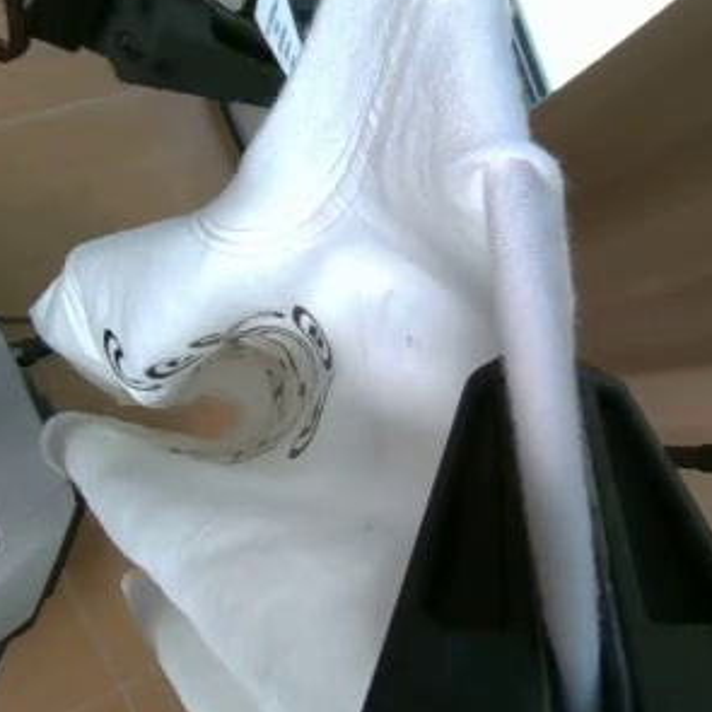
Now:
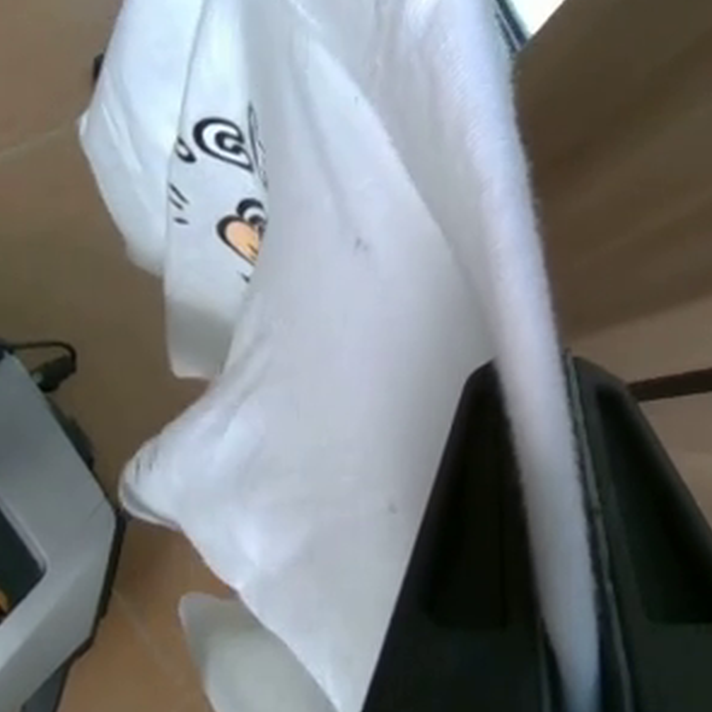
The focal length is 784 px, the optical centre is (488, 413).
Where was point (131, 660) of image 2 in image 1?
[66, 642]
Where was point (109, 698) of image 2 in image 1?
[38, 678]
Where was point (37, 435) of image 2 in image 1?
[9, 411]
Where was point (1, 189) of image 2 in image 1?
[5, 155]
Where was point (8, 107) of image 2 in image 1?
[25, 75]
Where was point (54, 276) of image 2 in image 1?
[45, 248]
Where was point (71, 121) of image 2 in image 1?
[86, 99]
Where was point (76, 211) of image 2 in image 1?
[77, 187]
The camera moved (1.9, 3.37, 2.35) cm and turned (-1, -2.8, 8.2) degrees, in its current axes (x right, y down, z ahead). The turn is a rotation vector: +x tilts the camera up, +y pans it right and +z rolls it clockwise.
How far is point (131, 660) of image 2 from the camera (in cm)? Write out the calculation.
Match in image 1: (66, 642)
Lens distortion: too large to triangulate
Depth by eye ~ 119.3 cm
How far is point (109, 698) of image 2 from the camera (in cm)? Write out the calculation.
Match in image 1: (38, 678)
Lens distortion: too large to triangulate
Depth by eye ~ 118.1 cm
